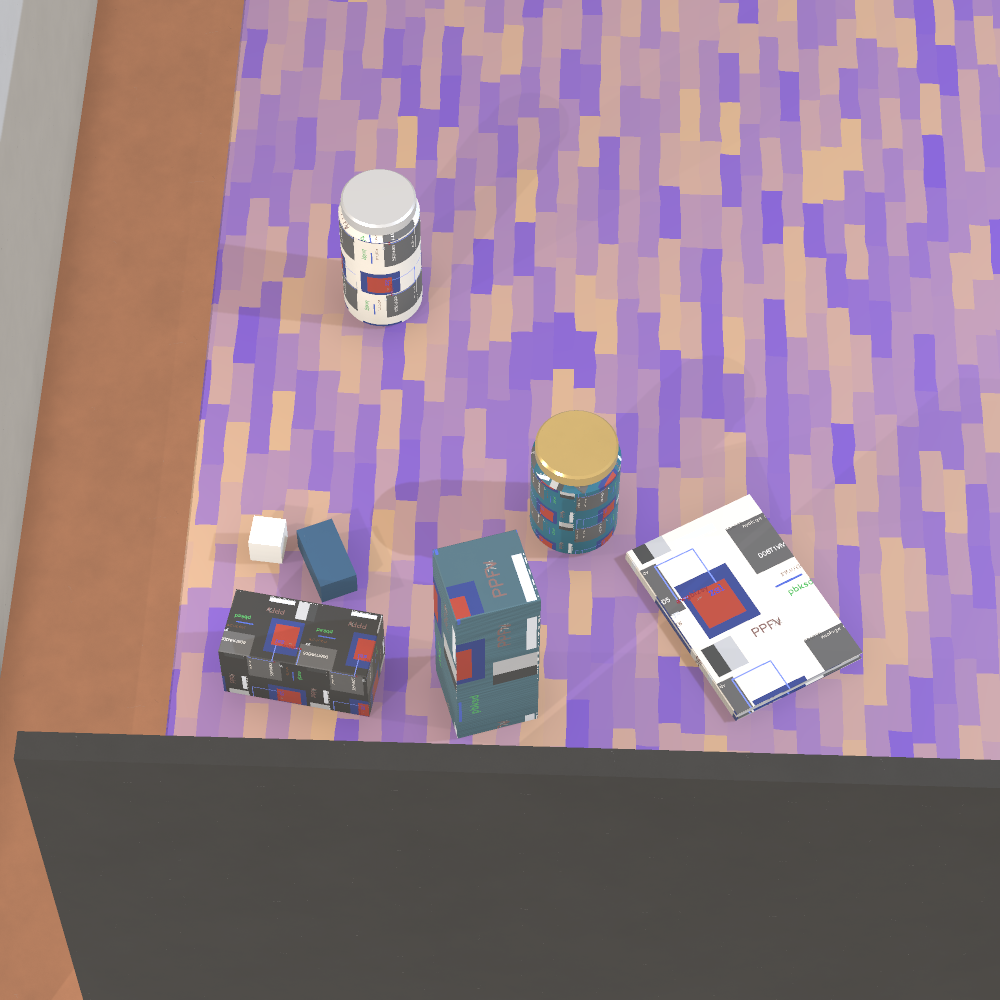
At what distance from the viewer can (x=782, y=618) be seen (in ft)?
8.427

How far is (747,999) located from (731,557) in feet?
1.883

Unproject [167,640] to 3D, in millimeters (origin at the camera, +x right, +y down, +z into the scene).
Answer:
(-372, 157, 3269)

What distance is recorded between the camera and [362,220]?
263.1cm

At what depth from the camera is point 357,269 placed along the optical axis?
2685 millimetres

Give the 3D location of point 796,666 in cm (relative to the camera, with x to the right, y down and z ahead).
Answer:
(25.8, 14.5, 254.2)

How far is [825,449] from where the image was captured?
8.793ft

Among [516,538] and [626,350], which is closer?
[516,538]

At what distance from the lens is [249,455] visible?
2.675 meters

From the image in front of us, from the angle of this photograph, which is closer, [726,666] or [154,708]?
[726,666]

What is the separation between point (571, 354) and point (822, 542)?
0.305 metres

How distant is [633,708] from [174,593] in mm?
914

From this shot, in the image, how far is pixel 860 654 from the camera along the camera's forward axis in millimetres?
2562

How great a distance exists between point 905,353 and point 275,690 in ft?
2.249

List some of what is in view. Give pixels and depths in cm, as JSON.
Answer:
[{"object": "box", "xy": [486, 633], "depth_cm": 237.9}, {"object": "block", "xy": [327, 560], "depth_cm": 258.1}]

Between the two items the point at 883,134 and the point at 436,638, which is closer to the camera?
the point at 436,638

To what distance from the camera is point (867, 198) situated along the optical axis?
284.2 centimetres

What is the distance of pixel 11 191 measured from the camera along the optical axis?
3227 mm
